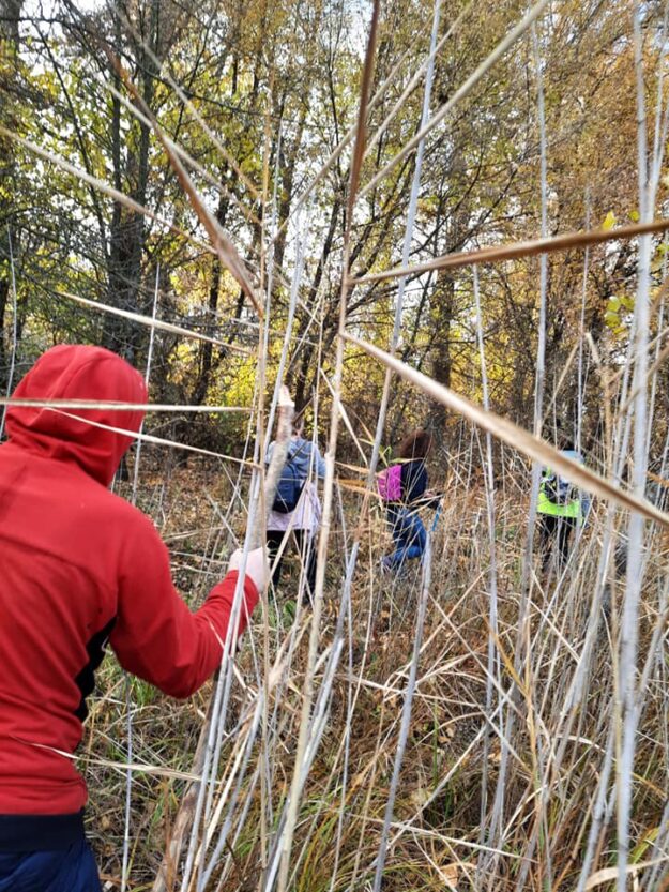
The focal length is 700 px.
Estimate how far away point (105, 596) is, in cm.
142.2
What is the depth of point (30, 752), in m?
1.42
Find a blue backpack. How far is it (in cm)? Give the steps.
Pixel: (288, 487)
Opposite edges: (283, 513), (299, 450)
Apparent size = √((299 - 283)² + (513 - 450)²) = 65 px
True size ≈ 35.1 cm
Depth = focal length · true size / apparent size = 700 · 35.1 / 65 = 378.0 cm
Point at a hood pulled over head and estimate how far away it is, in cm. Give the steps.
Pixel: (76, 431)
Opposite edges: (6, 427), (146, 390)
Apparent size = √((146 - 6)² + (427 - 390)²) = 145 px
True size ≈ 30.4 cm
Depth = focal length · true size / apparent size = 700 · 30.4 / 145 = 146.8 cm
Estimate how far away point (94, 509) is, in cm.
142.7
